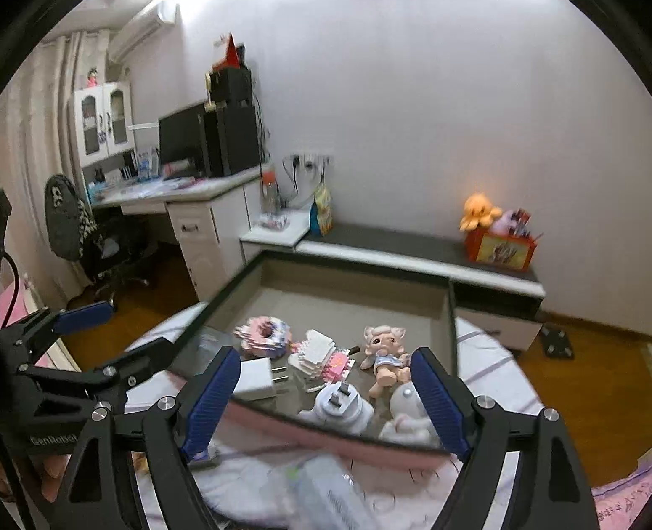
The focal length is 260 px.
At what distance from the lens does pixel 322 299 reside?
0.362 metres

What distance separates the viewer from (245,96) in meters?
1.058

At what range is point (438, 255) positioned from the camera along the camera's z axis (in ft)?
3.545

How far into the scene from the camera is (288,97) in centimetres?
113.4

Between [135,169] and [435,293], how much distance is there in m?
2.434

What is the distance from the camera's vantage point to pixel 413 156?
109.7cm

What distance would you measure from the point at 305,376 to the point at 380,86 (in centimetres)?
123.0

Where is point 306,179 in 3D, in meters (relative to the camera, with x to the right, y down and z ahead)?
(-0.103, -0.453, 1.329)

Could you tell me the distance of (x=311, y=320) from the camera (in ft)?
1.067

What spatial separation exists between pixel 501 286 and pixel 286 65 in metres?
1.443

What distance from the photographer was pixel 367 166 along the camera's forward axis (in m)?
1.202

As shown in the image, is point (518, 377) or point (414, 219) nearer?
point (518, 377)

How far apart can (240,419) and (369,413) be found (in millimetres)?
116

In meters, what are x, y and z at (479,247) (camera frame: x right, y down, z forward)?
(0.669, -0.085, 0.992)

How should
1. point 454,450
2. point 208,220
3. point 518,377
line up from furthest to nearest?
point 208,220 > point 518,377 > point 454,450

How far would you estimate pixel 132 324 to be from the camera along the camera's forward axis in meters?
1.259

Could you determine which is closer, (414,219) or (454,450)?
(454,450)

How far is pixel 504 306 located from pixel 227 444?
3.780ft

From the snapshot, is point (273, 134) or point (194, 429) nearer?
point (194, 429)

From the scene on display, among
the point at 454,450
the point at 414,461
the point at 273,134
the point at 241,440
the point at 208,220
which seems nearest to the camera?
the point at 454,450

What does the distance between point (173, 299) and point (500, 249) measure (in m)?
1.851

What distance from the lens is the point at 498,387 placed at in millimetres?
215

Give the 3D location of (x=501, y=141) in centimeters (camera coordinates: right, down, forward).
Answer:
(80.5, -58.7, 89.3)
